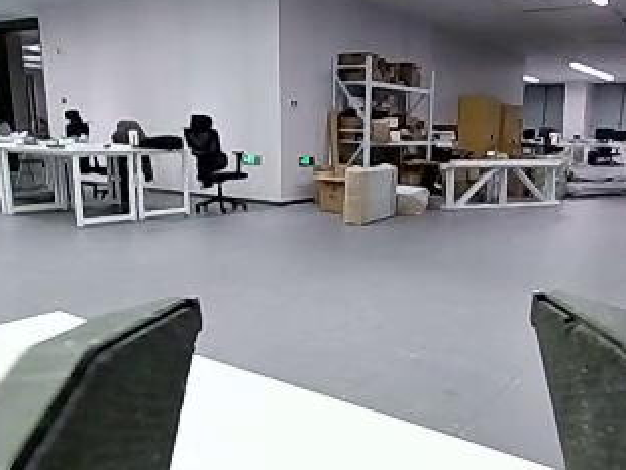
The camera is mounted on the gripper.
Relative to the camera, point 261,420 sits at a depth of 20.3 in.
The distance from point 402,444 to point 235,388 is 7.2 in.
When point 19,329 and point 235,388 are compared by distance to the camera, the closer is point 235,388.
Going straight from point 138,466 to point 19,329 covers 30.0 in.
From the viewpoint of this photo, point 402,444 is 18.6 in away.
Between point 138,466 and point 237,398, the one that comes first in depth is point 138,466.
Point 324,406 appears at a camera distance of 21.2 in.
